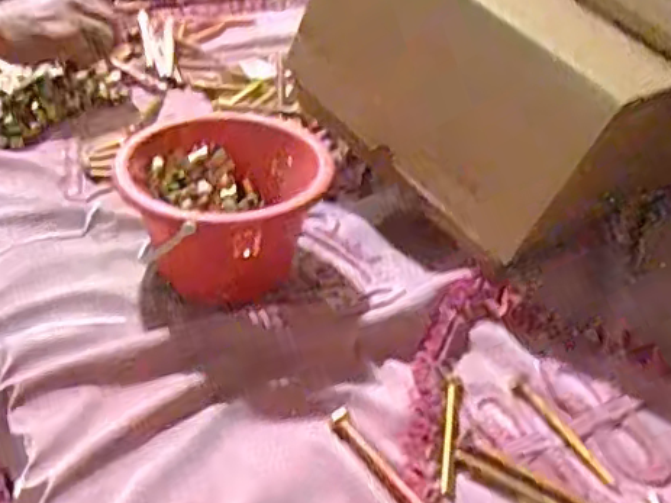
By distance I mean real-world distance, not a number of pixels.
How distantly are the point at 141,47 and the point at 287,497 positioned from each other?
62.3 centimetres

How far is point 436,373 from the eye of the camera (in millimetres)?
662

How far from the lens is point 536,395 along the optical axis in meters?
0.665

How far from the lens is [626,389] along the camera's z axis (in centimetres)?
67.2

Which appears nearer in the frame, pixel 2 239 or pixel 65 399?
pixel 65 399

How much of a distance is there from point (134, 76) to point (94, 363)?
45.3 centimetres

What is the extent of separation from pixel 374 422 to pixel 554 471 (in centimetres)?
13.3

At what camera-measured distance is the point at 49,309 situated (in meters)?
0.645

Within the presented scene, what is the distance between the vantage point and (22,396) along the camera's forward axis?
578 millimetres

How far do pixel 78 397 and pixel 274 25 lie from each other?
642mm

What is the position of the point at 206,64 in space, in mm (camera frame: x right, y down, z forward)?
(-158, -229, 969)

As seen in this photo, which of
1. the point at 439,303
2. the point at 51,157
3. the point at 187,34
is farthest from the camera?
the point at 187,34

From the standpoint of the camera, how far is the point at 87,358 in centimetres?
60.1

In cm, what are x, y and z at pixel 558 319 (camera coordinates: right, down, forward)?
(18.1, 5.6, 69.5)

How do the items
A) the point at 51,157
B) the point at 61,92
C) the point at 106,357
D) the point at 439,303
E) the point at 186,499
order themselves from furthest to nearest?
the point at 61,92
the point at 51,157
the point at 439,303
the point at 106,357
the point at 186,499

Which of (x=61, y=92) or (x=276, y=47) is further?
(x=276, y=47)

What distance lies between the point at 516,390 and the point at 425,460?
11.5 cm

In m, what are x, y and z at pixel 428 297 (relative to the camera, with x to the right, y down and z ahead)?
(0.076, 0.039, 0.697)

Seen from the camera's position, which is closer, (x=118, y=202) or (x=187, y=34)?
(x=118, y=202)

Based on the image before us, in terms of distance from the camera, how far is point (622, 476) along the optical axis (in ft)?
2.039

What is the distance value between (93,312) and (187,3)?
0.562m

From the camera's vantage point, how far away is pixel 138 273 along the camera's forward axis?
68.0 cm

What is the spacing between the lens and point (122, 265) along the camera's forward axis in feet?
2.258
